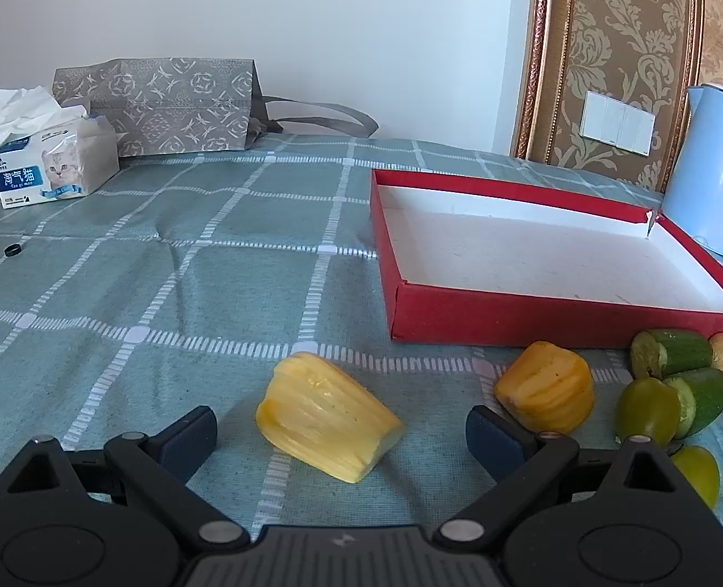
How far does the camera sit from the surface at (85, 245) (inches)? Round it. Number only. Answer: 11
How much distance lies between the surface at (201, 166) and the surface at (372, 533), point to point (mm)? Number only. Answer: 452
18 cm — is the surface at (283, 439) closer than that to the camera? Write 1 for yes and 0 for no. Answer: 1
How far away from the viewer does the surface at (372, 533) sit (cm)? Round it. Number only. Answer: 6
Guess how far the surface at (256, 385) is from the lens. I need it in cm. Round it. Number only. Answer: 17
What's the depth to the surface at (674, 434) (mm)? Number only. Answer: 142
